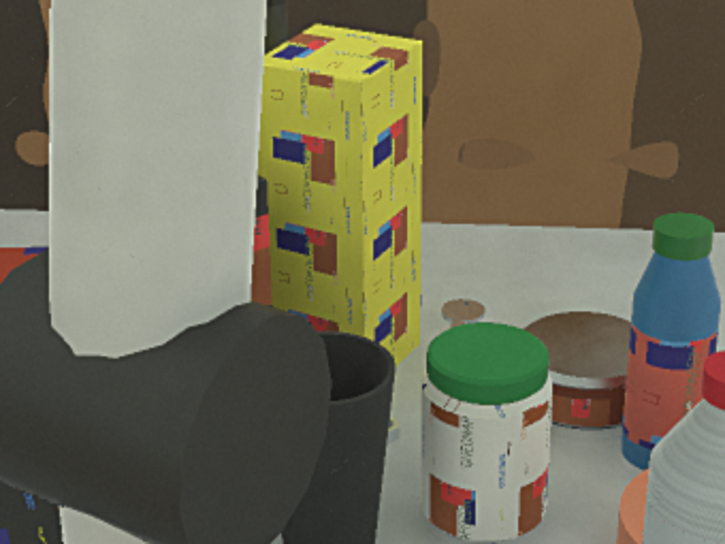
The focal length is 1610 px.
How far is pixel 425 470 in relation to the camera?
0.854m

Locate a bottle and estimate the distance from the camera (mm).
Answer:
(670,333), 870 mm

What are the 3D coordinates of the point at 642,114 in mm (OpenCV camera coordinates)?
(220, -125, 1317)

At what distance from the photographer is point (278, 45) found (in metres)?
0.983

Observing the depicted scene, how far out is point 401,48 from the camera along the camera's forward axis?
0.931 metres

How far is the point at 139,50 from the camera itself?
0.549 meters

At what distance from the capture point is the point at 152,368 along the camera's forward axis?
1.904ft

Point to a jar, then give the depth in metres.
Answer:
(485, 432), 0.817 metres

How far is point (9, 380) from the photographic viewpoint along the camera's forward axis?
23.80 inches

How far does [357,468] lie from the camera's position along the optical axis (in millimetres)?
806

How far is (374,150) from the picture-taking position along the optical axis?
919 millimetres
